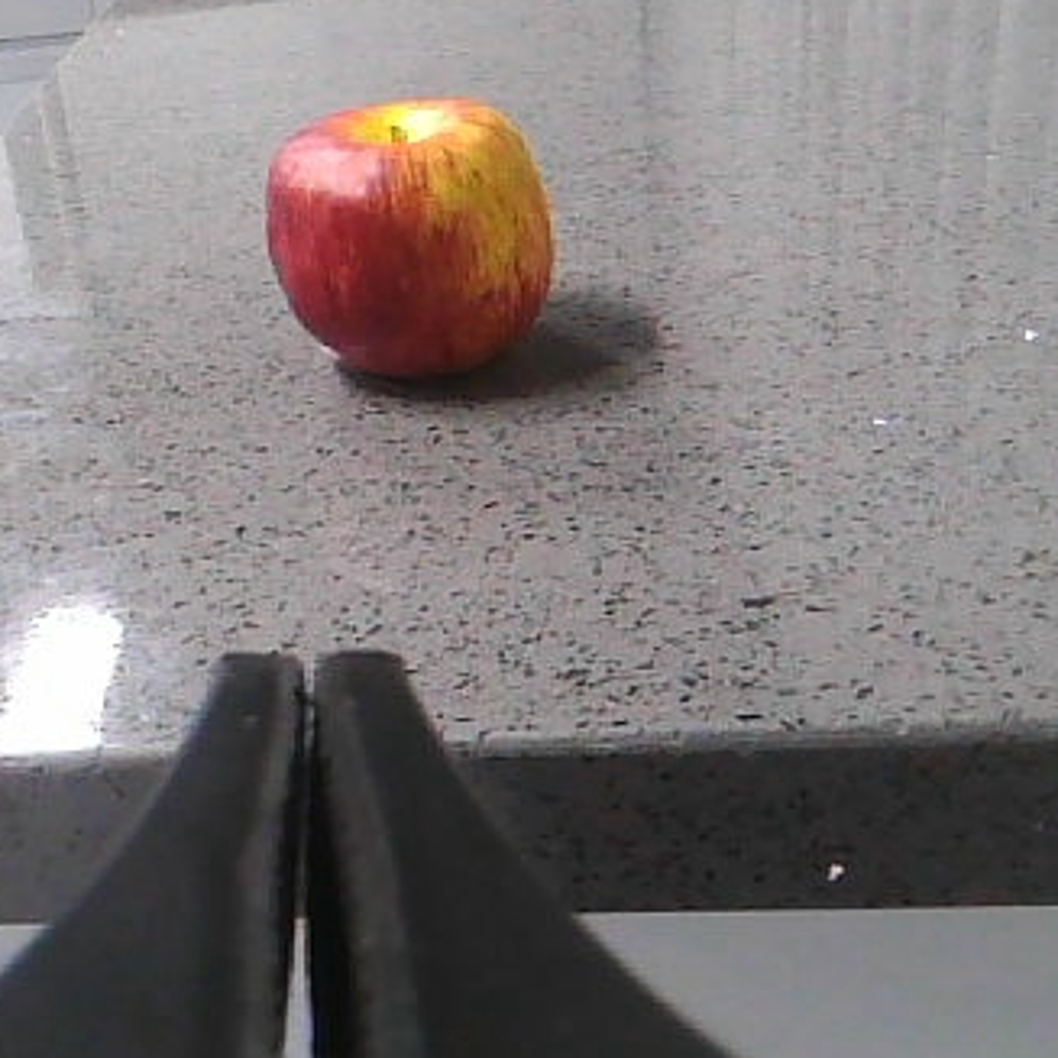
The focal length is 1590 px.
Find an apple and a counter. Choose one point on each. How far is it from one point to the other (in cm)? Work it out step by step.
Apple: at (412, 237), depth ≈ 36.8 cm
Counter: at (962, 522), depth ≈ 31.5 cm
Gap in the image plane ≈ 12.1 cm
Depth gap = 36.8 - 31.5 = 5.3 cm
Distance = sqrt(gap in the image plane^2 + depth gap^2) = sqrt(12.1^2 + 5.3^2) = 13.2 cm
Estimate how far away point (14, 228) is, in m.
0.550
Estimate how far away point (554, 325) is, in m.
0.420
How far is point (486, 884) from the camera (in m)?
0.087
